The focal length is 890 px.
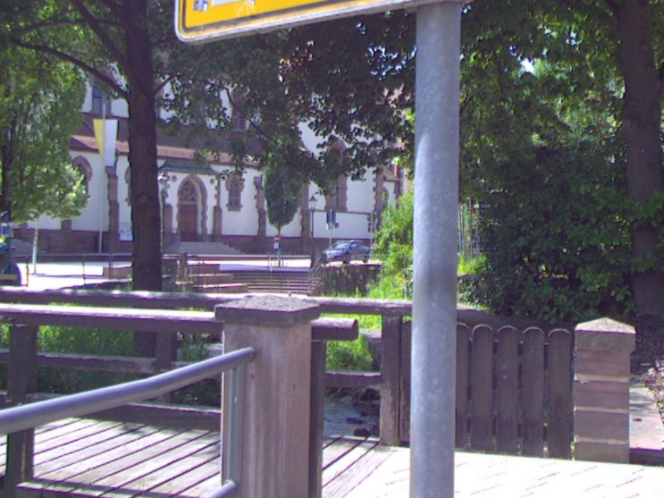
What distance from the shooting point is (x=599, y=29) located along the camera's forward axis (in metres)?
16.8

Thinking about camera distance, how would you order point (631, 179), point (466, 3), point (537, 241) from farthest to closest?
point (537, 241) > point (631, 179) > point (466, 3)

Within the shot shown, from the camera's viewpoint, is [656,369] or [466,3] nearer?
[466,3]

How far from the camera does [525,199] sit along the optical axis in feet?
45.7

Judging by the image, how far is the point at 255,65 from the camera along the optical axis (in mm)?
15427

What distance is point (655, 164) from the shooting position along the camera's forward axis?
12547 millimetres

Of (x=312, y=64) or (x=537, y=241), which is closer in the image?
(x=537, y=241)

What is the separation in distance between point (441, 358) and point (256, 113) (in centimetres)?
569

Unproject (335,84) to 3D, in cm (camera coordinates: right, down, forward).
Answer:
(6, -239, 1336)

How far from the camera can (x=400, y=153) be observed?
53.2ft

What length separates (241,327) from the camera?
96.1 ft

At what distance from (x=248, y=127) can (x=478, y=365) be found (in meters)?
7.02

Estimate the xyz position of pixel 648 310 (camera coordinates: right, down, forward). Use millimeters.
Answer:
(4383, 818, 12488)

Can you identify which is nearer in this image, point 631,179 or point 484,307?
point 631,179

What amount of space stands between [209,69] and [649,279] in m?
6.65

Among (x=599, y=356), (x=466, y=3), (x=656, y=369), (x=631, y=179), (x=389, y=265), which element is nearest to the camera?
(x=466, y=3)

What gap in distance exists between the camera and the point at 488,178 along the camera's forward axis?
1804cm

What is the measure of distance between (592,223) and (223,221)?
5335 cm

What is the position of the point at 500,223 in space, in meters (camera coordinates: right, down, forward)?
(2.82, -0.43, 14.97)

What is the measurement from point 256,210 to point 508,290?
5134 centimetres

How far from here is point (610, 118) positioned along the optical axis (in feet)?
45.2

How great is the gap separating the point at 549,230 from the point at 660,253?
1701mm

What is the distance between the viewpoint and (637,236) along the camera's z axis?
12.6 meters
